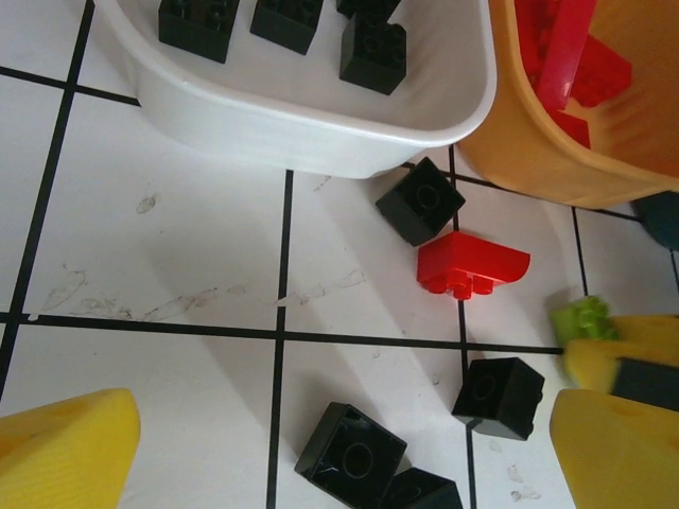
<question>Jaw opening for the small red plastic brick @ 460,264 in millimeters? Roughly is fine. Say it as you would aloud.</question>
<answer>forty-nine millimetres</answer>
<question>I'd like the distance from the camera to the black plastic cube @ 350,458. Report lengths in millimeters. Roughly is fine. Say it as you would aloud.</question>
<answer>one hundred sixty-three millimetres</answer>
